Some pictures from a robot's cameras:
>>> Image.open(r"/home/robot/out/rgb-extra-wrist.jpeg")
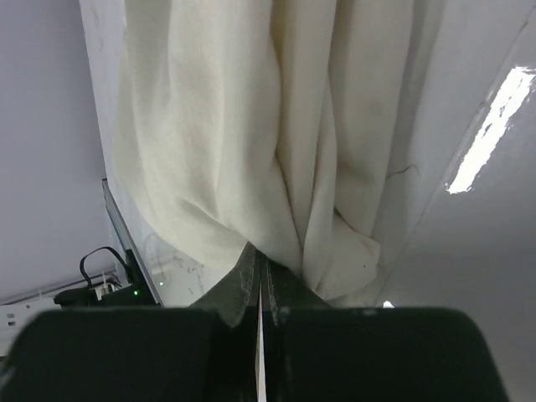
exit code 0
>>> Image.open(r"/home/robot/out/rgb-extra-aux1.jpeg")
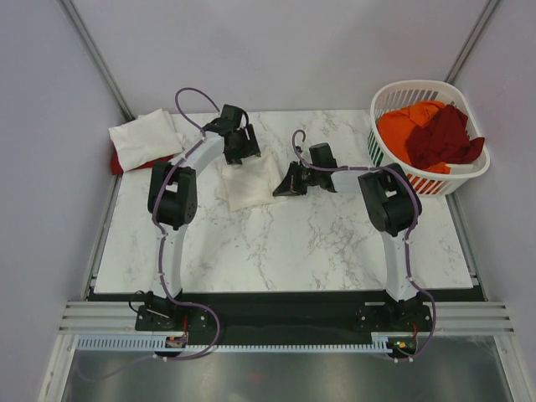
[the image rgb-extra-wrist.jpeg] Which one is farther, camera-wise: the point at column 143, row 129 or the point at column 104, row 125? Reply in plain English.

The farther one is the point at column 104, row 125.

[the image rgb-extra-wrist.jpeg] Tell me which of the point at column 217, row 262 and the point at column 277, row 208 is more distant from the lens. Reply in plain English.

The more distant is the point at column 217, row 262.

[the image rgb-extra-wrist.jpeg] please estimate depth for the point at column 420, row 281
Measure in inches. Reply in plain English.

Looks like 4.0 inches.

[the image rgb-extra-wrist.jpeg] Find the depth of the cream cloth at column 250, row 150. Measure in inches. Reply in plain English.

About 4.1 inches from the camera.

